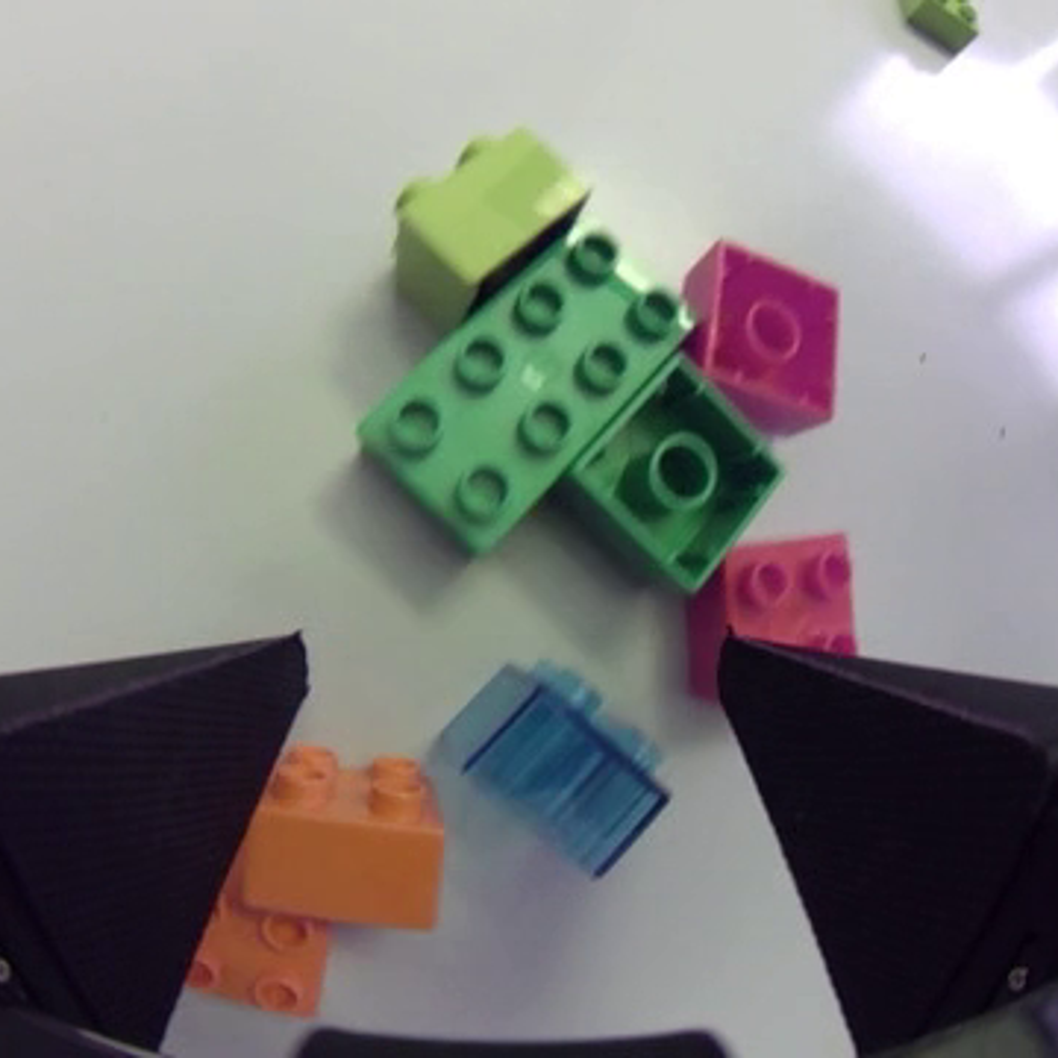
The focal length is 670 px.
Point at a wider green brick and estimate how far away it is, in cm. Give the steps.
Pixel: (509, 398)
Edges: (467, 320), (590, 443)
Apparent span = sqrt((590 - 467)^2 + (443 - 320)^2) = 174 px
Real span ≈ 3.1 cm
Depth = focal length * real span / apparent span = 670 * 3.1 / 174 = 11.9 cm
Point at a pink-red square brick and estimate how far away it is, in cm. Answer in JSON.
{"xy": [762, 342], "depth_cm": 13.2}
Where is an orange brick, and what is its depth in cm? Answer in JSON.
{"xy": [345, 841], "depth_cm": 9.4}
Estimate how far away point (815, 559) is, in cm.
12.1
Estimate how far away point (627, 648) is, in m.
0.13
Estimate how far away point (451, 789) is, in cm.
12.4
